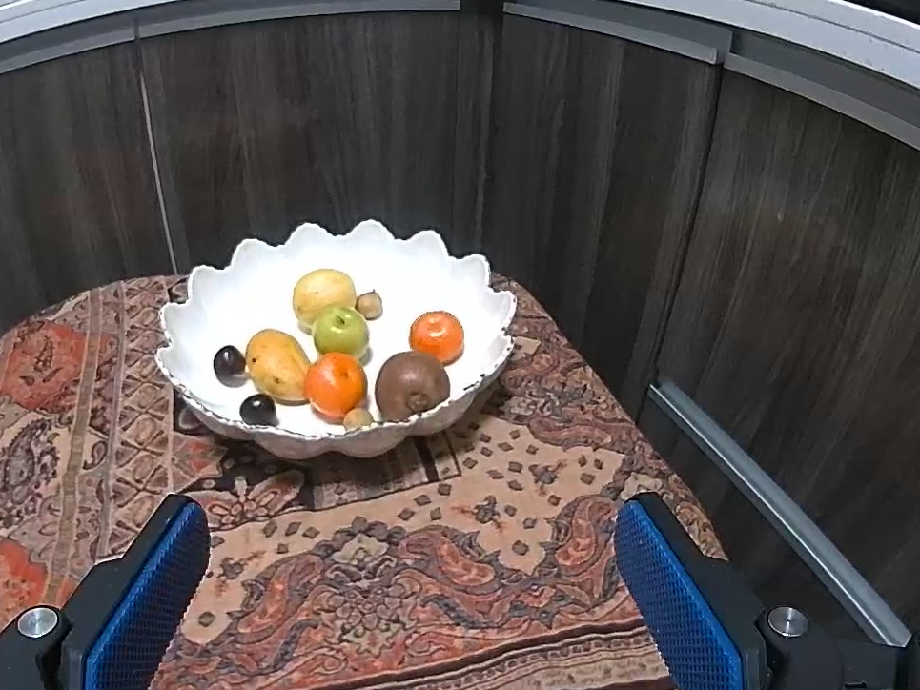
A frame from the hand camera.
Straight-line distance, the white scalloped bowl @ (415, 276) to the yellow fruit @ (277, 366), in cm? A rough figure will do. 17 cm
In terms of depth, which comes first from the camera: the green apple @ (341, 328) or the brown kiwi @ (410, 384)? The brown kiwi
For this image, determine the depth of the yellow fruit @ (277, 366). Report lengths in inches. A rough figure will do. 17 in
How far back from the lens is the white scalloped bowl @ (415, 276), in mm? 551 mm
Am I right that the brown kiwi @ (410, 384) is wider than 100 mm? No
